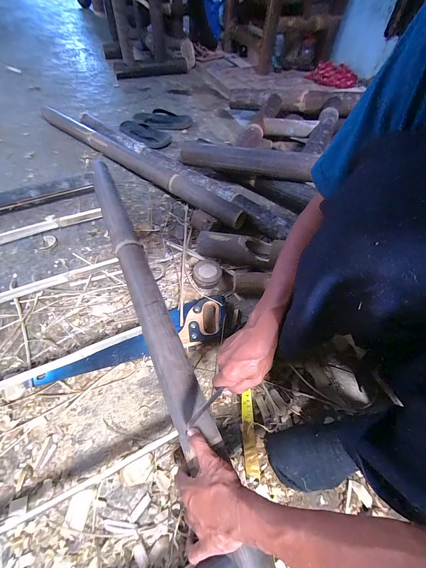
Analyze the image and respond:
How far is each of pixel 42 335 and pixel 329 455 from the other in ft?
2.16

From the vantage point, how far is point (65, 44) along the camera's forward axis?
154.2 cm

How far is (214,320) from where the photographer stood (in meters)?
0.60

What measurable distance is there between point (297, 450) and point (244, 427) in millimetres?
101

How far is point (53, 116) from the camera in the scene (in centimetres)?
103.4

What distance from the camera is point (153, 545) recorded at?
0.37m

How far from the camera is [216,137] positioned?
42.95 inches

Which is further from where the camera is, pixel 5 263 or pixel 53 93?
pixel 53 93

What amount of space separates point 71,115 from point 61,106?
0.12 metres

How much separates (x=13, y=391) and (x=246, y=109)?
125.6cm

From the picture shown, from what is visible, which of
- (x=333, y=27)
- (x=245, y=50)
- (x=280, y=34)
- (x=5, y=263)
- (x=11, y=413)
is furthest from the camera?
(x=245, y=50)

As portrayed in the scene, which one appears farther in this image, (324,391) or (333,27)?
(333,27)

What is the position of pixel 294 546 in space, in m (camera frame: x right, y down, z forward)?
(0.086, 0.275, 0.247)

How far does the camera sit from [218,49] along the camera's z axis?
153.7 centimetres

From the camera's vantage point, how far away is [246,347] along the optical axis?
358mm

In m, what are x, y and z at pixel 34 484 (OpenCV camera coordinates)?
(-0.310, 0.348, 0.410)

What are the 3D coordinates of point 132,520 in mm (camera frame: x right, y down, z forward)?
(-134, 392, 390)

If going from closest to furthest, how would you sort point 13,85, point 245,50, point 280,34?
point 13,85 → point 280,34 → point 245,50

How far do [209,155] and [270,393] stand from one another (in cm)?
74.6

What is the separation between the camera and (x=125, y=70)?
1404mm

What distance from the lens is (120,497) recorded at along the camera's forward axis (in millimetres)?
407

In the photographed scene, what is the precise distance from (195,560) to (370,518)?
0.818ft

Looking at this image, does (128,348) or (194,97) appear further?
(194,97)
